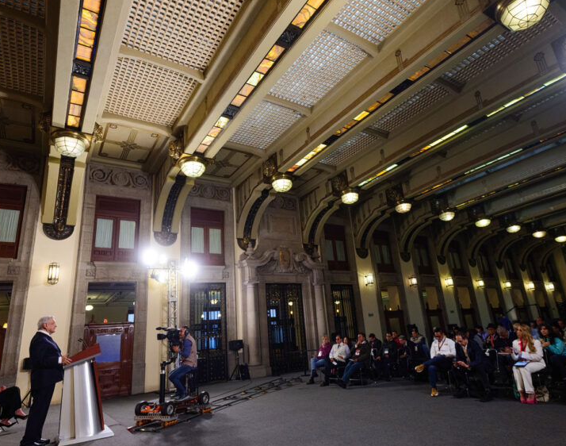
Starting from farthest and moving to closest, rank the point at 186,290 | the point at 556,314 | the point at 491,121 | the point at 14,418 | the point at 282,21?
the point at 556,314 > the point at 186,290 > the point at 491,121 > the point at 14,418 > the point at 282,21

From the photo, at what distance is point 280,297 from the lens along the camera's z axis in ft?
39.3

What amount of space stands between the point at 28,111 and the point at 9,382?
6.03 m

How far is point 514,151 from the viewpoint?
9.77 m

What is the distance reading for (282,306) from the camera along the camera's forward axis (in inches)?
469

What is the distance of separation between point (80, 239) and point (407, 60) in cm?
884

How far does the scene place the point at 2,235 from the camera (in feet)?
28.1

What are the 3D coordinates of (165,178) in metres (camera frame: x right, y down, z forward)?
(-3.26, -1.21, 9.60)

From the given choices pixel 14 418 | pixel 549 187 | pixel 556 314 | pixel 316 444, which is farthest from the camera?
pixel 556 314

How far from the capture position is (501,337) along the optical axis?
8129 millimetres

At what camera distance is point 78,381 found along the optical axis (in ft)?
16.0

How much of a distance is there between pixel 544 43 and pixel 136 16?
24.5 ft

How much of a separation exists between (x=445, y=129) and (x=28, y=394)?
1153 cm

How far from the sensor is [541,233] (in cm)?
1816

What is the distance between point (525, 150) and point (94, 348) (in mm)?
11447

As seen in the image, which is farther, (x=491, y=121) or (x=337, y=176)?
(x=337, y=176)

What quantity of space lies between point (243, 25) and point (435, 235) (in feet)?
49.7

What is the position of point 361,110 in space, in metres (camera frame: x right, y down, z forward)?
(1.63, -2.34, 7.25)

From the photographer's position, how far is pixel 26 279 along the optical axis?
834cm

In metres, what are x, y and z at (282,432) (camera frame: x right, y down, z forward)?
(-0.01, 2.80, 4.57)

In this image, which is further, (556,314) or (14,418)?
(556,314)

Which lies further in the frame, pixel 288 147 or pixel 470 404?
pixel 288 147

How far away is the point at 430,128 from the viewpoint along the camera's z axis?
29.2 feet
